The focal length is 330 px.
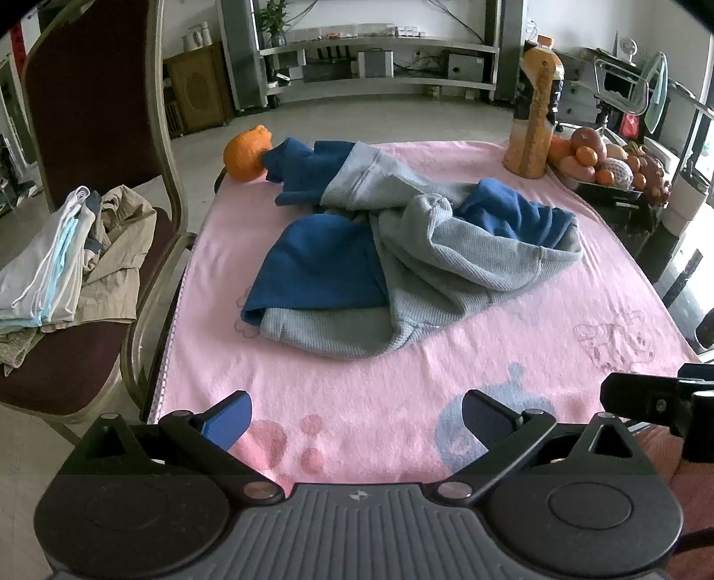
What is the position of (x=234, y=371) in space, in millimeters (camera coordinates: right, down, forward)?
(-135, 60, 332)

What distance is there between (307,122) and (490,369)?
200.0cm

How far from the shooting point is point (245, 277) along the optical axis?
418 mm

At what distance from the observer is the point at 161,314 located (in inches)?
15.90

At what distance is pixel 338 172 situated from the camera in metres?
0.45

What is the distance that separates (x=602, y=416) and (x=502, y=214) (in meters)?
0.42

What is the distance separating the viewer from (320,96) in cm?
207.2

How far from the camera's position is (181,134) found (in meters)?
1.91

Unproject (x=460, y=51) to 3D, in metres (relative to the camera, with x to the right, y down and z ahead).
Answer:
(0.711, -1.918, 1.788)

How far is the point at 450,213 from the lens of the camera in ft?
1.17

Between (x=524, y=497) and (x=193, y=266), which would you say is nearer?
(x=524, y=497)

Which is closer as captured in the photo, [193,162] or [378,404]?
[378,404]

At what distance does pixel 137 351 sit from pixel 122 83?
453mm

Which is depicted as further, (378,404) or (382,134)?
(382,134)

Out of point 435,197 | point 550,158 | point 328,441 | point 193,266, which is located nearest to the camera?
point 328,441

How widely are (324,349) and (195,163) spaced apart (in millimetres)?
1800

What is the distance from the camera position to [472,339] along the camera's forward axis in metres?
0.35

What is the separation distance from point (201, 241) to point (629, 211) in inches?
34.35

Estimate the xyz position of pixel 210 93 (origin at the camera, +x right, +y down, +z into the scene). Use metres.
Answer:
(-1.024, -1.497, 1.716)

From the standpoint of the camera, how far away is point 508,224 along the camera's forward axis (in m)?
0.44

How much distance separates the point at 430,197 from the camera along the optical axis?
36.2 cm

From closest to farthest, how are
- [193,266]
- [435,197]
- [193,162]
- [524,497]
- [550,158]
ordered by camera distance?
[524,497], [435,197], [193,266], [550,158], [193,162]

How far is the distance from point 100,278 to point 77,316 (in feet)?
0.22
